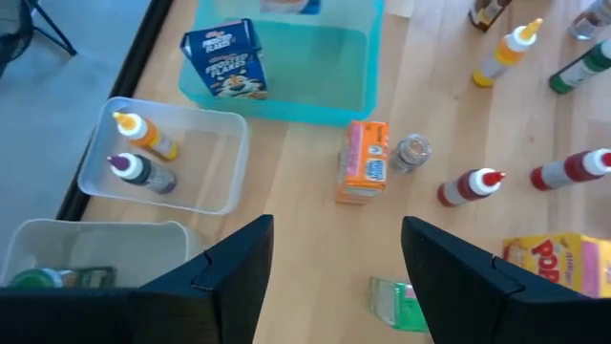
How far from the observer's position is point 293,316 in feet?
1.28

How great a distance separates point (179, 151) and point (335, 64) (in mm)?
264

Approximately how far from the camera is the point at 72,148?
1.30m

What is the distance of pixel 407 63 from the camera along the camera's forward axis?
0.47m

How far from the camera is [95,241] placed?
0.41 metres

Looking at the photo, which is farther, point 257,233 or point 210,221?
point 210,221

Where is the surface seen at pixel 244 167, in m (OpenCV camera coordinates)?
(-0.086, -0.010, 0.421)

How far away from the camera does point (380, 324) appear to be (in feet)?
1.27

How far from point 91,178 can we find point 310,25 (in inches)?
14.94

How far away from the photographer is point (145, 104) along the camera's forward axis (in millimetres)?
387

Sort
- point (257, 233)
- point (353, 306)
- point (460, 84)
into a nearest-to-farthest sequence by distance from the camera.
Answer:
point (257, 233) < point (353, 306) < point (460, 84)

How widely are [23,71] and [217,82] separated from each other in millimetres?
1596

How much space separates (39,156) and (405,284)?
5.268 ft

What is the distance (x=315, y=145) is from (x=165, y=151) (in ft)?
0.66

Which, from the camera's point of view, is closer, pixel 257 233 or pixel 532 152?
pixel 257 233

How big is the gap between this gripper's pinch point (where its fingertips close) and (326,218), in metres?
0.31

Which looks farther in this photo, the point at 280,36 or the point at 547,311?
the point at 280,36

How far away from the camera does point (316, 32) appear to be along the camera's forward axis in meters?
0.48

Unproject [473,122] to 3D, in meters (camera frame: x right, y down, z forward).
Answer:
(0.240, -0.076, 0.448)

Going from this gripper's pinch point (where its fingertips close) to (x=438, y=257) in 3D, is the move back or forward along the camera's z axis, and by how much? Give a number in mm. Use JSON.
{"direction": "back", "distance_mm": 29}

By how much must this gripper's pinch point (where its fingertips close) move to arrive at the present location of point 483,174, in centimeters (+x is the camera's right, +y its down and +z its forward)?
(17.9, -2.0, 22.3)

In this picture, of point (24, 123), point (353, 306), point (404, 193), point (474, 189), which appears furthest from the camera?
point (24, 123)

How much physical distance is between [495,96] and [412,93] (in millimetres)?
124

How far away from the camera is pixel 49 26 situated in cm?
138.9

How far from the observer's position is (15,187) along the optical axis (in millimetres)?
1267

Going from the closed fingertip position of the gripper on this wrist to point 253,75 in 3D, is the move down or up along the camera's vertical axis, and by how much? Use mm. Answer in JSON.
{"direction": "up", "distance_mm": 147}

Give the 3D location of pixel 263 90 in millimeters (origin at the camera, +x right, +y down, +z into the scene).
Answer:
(-63, -120, 437)
